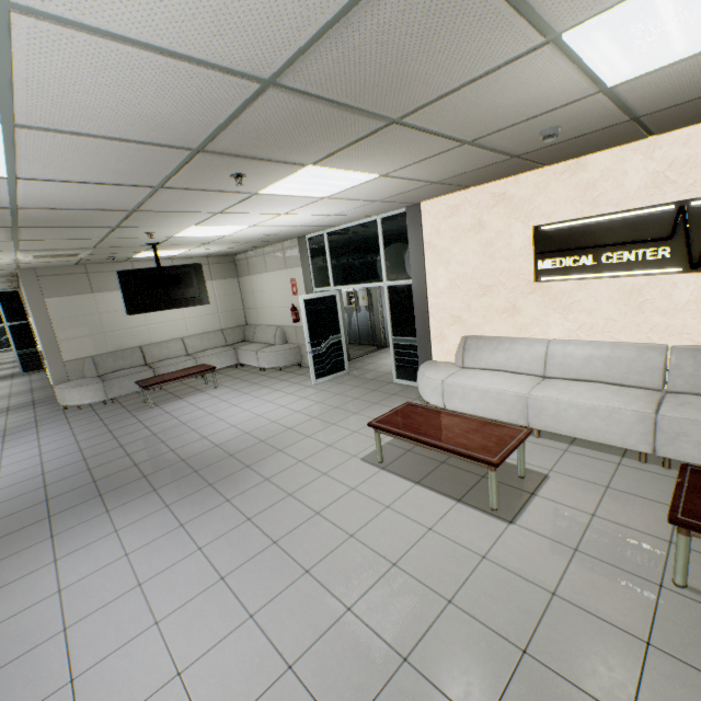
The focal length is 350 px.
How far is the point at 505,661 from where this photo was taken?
2.04m

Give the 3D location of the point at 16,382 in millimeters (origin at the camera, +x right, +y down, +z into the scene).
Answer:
(-11776, 1141, 12375)

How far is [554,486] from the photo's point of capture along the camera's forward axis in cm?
348

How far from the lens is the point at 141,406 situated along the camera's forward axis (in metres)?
7.77

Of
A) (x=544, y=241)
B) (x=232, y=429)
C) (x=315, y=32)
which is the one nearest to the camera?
(x=315, y=32)

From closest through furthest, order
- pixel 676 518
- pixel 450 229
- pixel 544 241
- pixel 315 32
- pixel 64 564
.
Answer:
pixel 315 32 → pixel 676 518 → pixel 64 564 → pixel 544 241 → pixel 450 229

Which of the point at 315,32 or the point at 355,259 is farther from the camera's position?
the point at 355,259

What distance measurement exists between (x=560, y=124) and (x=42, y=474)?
7.59 meters

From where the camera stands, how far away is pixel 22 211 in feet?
11.4

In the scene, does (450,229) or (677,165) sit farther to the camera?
(450,229)

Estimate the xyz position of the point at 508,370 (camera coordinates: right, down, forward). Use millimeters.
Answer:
(2286, 293, 5062)

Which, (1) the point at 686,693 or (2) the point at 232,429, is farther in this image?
(2) the point at 232,429

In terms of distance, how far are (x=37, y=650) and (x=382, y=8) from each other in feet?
14.1

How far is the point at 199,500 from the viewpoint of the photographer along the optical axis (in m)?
4.01

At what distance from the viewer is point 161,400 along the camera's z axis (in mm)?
8078

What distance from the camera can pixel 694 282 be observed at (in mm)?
3689

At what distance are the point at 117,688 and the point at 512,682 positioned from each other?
92.6 inches

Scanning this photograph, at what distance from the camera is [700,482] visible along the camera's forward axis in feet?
8.28

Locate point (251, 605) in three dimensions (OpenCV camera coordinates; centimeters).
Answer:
(-74, 190, 261)

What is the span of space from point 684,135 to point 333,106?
376 centimetres

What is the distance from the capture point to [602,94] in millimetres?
2434

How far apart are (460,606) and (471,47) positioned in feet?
10.8

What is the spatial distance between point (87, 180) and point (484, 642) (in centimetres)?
438
